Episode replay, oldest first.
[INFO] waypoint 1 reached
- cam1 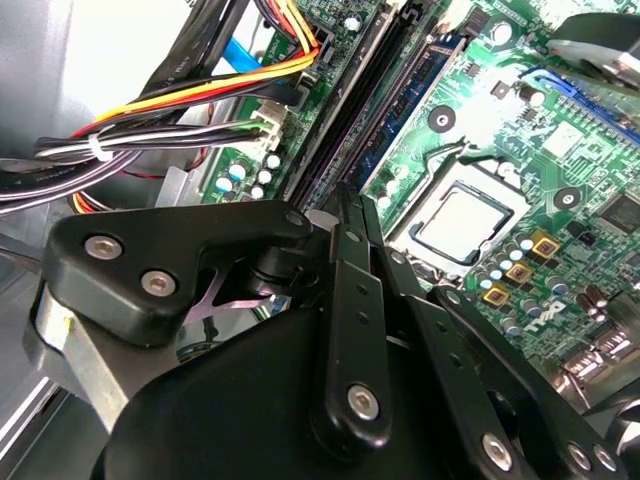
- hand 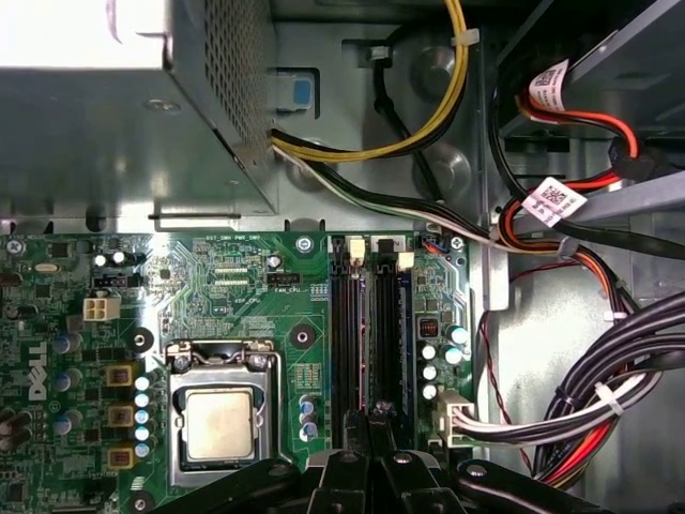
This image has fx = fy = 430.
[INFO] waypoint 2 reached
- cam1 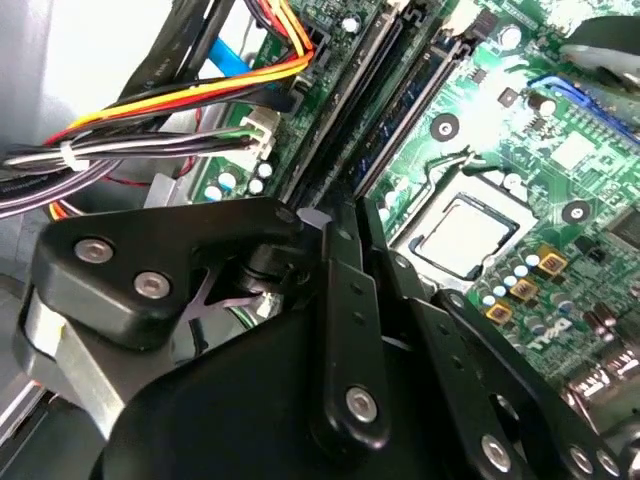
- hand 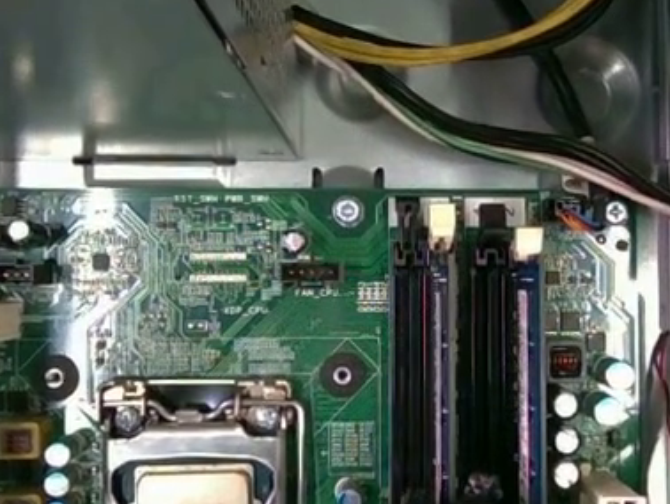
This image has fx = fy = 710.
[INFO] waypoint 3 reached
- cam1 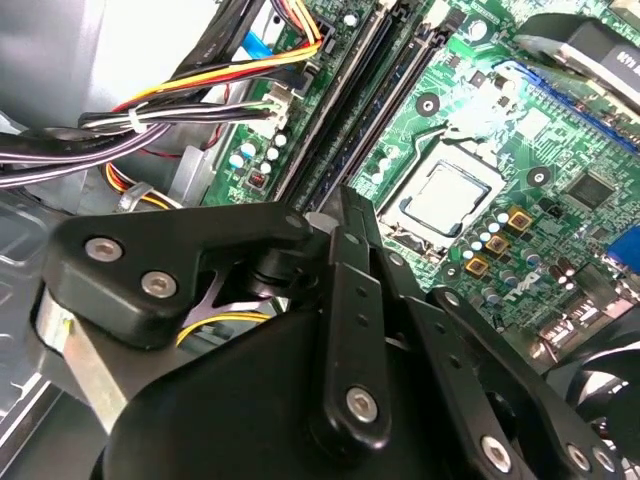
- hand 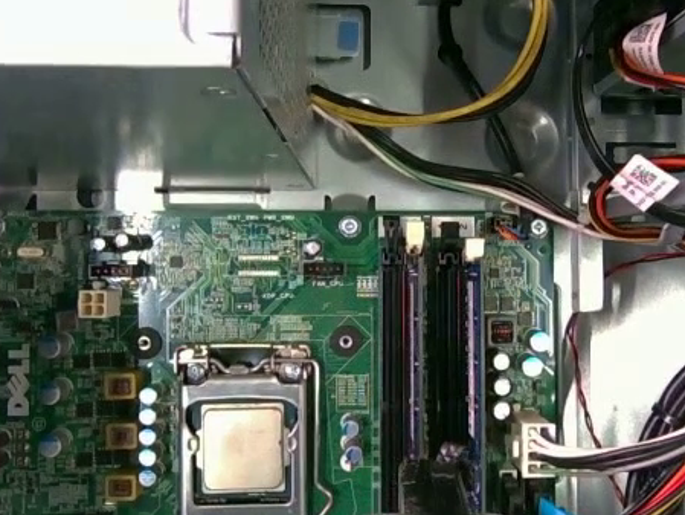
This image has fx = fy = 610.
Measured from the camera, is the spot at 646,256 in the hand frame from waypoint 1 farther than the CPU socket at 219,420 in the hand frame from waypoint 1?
No.
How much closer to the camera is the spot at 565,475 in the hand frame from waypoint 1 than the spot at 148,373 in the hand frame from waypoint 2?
0.038 metres.
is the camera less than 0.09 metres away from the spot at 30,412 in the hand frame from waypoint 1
No.
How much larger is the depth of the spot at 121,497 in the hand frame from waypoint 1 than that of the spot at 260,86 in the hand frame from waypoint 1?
0.037 metres.
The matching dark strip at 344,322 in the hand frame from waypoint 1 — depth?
0.196 metres.
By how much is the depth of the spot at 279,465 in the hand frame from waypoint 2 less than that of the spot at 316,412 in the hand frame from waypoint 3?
0.044 metres.
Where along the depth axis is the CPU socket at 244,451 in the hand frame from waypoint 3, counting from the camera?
0.225 metres.
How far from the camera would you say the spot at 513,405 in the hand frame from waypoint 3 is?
0.219 metres.
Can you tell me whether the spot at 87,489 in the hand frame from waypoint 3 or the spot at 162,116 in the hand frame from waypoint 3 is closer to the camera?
The spot at 162,116 in the hand frame from waypoint 3.
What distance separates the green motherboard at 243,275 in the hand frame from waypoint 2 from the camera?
0.189 metres.
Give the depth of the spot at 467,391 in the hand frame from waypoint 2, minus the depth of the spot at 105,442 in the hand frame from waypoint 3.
-0.056 metres.
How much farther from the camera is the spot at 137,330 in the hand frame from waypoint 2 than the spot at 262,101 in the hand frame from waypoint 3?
0.077 metres.
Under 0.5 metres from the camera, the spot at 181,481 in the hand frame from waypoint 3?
Yes.
